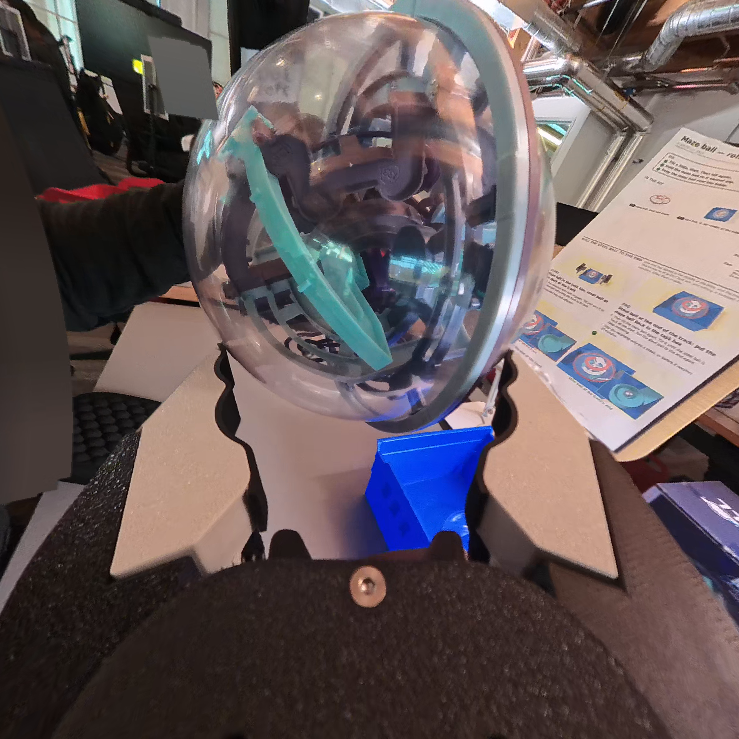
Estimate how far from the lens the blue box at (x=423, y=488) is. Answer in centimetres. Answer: 47.6 cm
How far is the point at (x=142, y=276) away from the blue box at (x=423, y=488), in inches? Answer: 17.9 in
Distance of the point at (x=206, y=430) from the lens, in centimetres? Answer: 8.4 cm
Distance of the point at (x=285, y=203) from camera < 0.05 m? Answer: No
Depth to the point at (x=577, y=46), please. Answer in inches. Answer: 128.9 in
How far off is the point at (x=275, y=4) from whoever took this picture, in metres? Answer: 0.177 m
